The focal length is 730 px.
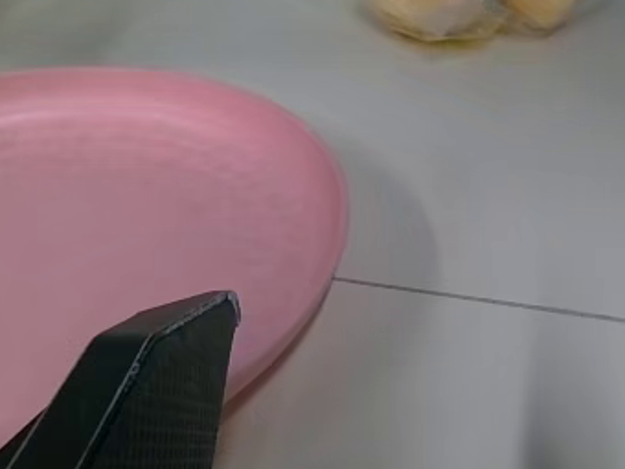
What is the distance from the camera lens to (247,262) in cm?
22.3

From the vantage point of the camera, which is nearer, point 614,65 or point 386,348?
point 386,348

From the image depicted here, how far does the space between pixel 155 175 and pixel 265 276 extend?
76 millimetres

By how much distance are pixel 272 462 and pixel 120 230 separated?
0.106 m

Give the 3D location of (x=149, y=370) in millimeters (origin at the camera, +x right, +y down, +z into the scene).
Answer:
(-16, 14, 74)

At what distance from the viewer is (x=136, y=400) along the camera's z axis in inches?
2.77

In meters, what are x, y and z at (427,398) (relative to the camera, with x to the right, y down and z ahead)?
(0.030, 0.043, 0.188)

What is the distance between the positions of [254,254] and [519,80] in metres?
0.199

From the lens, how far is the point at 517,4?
403mm

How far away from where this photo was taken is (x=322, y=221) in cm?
23.3

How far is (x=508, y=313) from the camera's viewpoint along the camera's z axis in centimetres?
21.6

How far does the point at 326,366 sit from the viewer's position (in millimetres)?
196

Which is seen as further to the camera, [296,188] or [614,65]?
[614,65]

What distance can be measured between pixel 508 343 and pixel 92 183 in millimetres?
156

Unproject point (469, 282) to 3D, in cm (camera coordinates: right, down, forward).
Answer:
(5.0, 1.5, 22.7)

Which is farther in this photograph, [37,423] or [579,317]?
[579,317]

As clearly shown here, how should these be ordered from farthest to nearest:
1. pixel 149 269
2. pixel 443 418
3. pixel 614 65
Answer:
pixel 614 65, pixel 149 269, pixel 443 418

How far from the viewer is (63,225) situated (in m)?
0.249

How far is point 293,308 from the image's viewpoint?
0.662 ft

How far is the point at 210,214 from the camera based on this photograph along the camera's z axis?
0.812 ft

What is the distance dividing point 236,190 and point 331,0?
0.756ft

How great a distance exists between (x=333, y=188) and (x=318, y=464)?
0.328 ft

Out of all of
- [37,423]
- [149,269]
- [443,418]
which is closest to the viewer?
[37,423]
